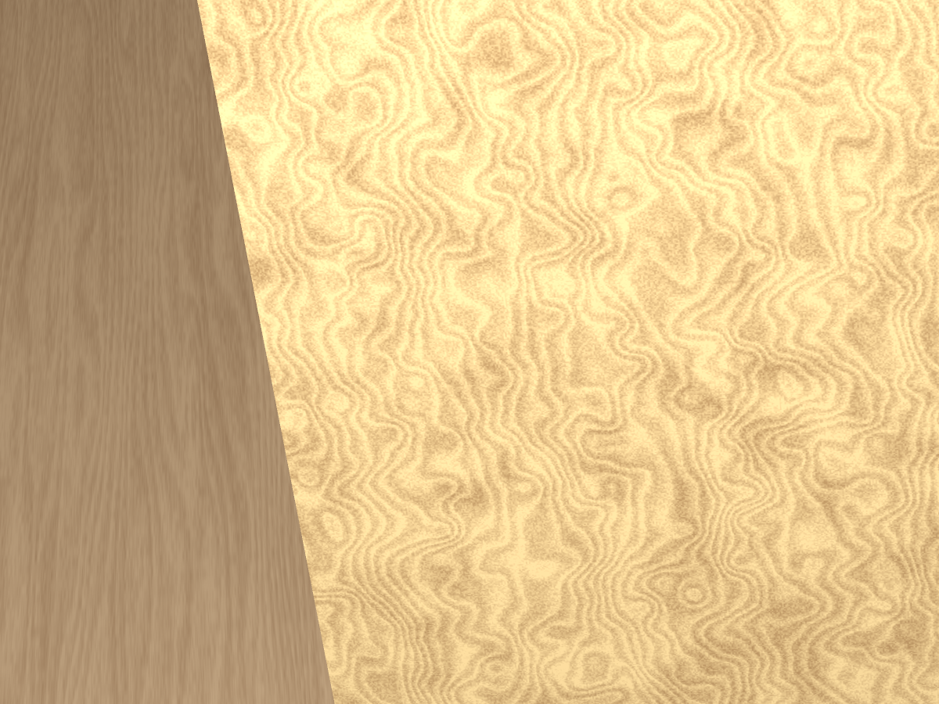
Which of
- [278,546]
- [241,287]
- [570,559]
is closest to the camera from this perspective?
[570,559]

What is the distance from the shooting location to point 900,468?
2.183ft

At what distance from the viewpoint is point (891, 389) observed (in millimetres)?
653

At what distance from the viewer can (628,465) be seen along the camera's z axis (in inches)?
26.48

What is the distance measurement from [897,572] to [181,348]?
2.142ft

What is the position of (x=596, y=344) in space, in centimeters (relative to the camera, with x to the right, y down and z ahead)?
(2.8, -0.2, 65.4)

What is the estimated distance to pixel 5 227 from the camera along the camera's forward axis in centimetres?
139.4

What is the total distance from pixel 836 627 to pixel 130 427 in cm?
60.2

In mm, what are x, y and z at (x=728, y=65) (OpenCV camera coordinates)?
(53, -59, 609)

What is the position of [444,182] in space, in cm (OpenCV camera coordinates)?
(-0.5, -3.6, 63.3)

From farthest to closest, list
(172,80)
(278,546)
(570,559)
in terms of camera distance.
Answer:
(172,80)
(278,546)
(570,559)

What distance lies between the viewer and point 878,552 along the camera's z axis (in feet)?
2.231

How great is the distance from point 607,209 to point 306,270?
0.068m

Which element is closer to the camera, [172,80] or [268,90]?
[268,90]

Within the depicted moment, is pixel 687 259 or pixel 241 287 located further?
pixel 241 287

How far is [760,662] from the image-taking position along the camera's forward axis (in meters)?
0.703

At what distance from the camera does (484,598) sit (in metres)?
0.700

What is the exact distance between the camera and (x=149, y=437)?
48.94 inches

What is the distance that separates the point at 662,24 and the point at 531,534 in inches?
5.45

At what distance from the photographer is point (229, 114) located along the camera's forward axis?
62.9 cm

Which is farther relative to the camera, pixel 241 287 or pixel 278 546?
pixel 241 287

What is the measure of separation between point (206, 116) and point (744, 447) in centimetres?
82.4
